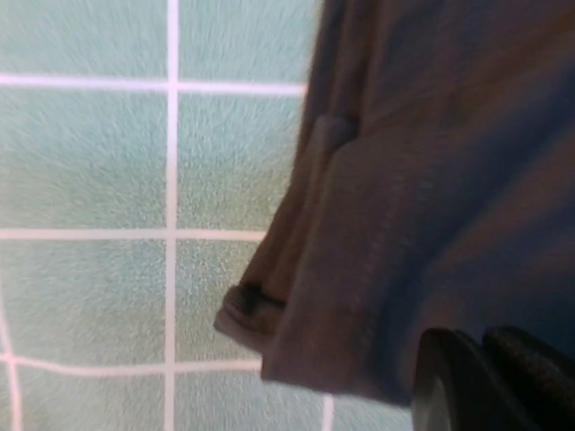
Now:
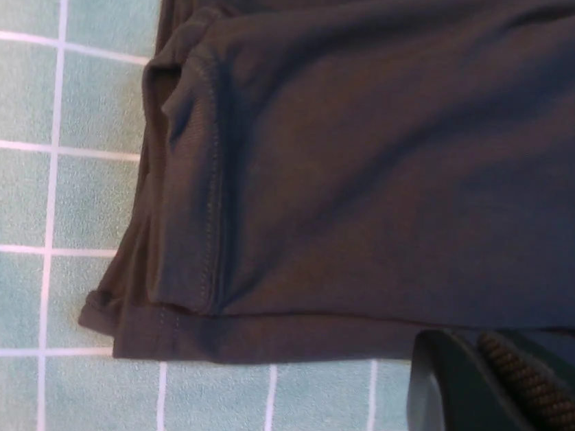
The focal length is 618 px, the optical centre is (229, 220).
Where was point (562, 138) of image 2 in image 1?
out of view
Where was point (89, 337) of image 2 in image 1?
[231, 347]
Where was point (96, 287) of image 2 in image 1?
[238, 281]
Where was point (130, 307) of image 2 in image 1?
[282, 334]
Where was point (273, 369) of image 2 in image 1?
hidden
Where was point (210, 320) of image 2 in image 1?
[403, 353]
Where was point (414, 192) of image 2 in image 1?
out of view
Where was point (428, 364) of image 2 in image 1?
on the gripper
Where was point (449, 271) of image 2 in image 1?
out of view
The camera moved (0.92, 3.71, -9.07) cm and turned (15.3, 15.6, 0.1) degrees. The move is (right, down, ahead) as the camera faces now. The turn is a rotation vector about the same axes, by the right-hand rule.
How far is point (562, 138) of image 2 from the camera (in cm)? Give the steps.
Same point in image 1: out of view, so can't triangulate
Depth by eye ≈ 27.8 cm
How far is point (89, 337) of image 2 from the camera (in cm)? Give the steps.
Same point in image 1: (231, 347)
Lens distortion: small
Corrected for the turn = (231, 347) rotated by (-15.3, -15.6, -0.1) degrees = (49, 544)
Disparity in y = 544 - 337 = 207 px
Pixels from centre = 544 - 220 = 324 px
Depth = (focal length * move down - pixels from centre * move ahead) / disparity = (618 * 3.71 - 324 * (-9.07)) / 207 = (2292.78 - (-2938.68)) / 207 = 5231.46 / 207 = 25.3 cm
